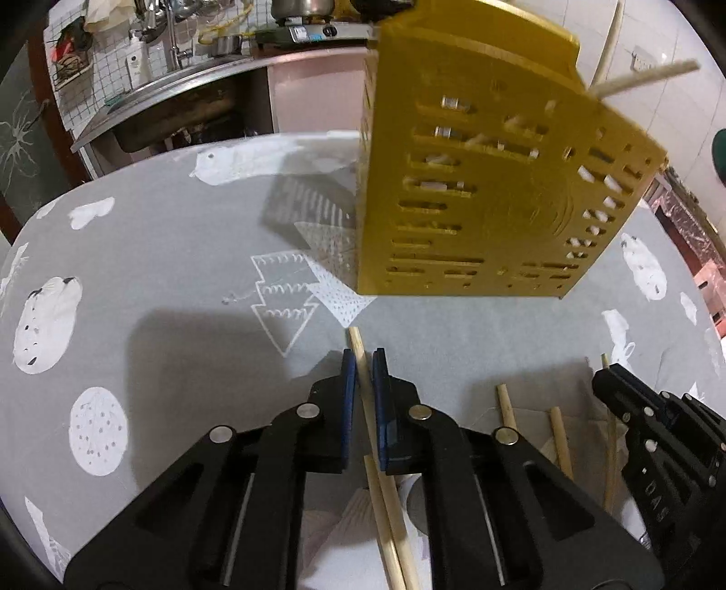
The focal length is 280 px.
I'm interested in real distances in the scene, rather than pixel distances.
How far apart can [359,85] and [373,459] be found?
3.872 ft

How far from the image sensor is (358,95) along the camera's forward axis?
0.934 m

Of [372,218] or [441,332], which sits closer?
[372,218]

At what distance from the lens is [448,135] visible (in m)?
0.080

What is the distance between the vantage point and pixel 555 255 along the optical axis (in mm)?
130

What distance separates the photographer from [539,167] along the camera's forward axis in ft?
0.281

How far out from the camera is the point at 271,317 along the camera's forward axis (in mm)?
141

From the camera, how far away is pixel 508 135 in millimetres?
77

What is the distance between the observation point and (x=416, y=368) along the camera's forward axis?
0.436 ft

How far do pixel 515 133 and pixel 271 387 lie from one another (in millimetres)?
146

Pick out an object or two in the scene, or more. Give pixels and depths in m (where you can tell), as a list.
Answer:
- wooden chopstick [359, 350]
- yellow slotted utensil holder [490, 173]: 0.091 m

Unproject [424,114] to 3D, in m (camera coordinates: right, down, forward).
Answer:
(0.019, -0.054, 0.073)

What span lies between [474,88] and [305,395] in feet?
0.452

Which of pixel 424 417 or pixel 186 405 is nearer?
pixel 424 417

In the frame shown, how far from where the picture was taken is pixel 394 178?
9.5cm

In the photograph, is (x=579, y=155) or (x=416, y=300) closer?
(x=579, y=155)

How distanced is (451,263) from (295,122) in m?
0.965

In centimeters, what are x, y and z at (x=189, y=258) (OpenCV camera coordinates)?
(-11.2, -2.0, 15.7)
